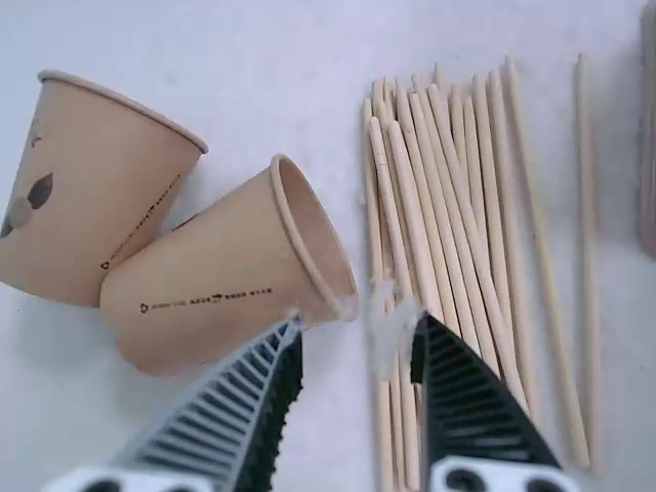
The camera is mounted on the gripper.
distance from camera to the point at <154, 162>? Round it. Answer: Roughly 18 cm from the viewpoint.
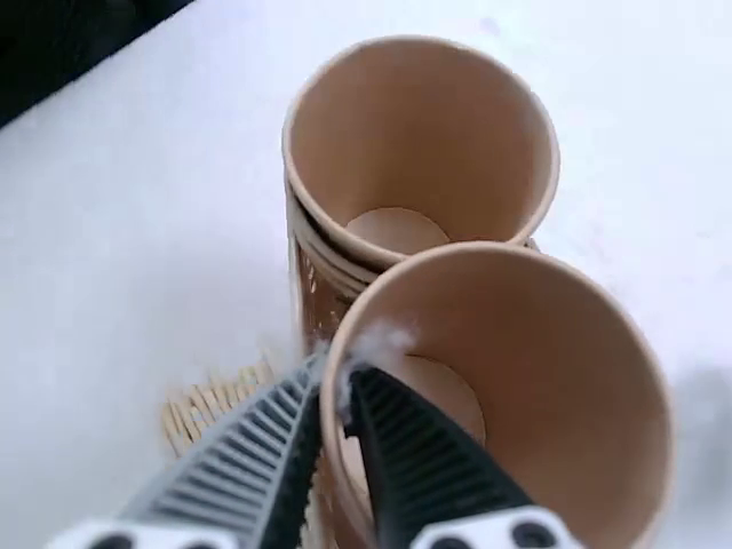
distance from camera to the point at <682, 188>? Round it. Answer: Roughly 32 cm from the viewpoint.
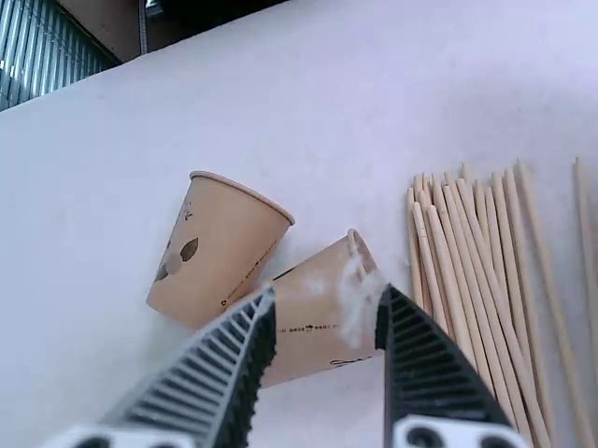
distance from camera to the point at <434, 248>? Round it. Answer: Roughly 26 cm from the viewpoint.
